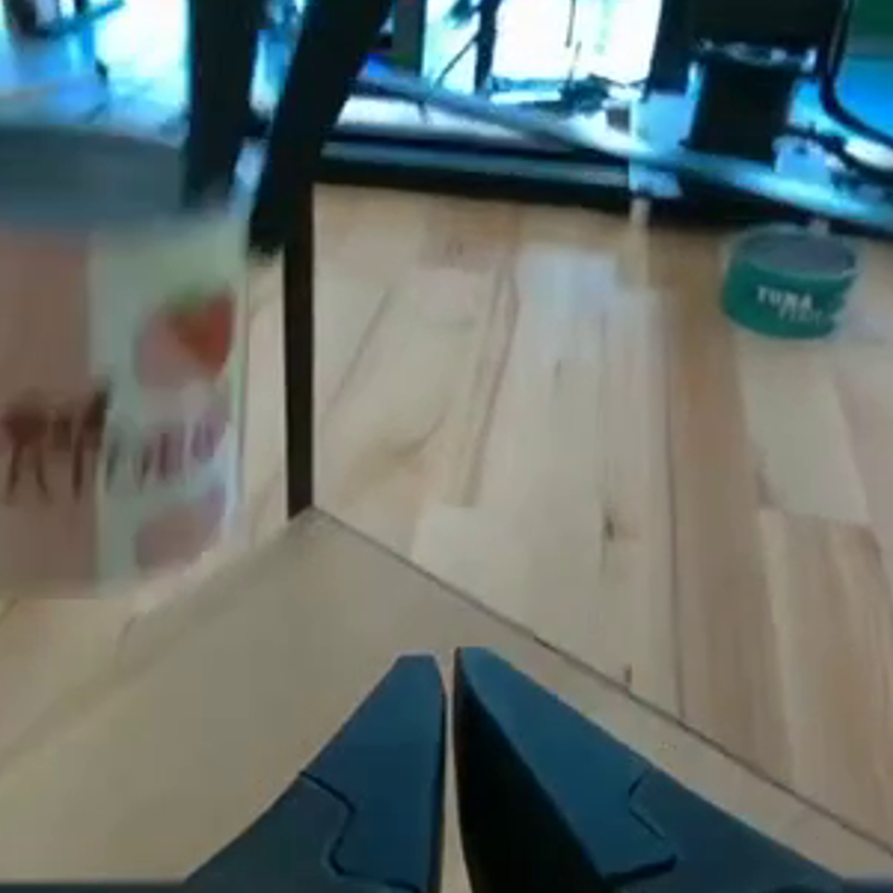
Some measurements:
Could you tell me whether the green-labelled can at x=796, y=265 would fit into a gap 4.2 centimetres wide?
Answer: no
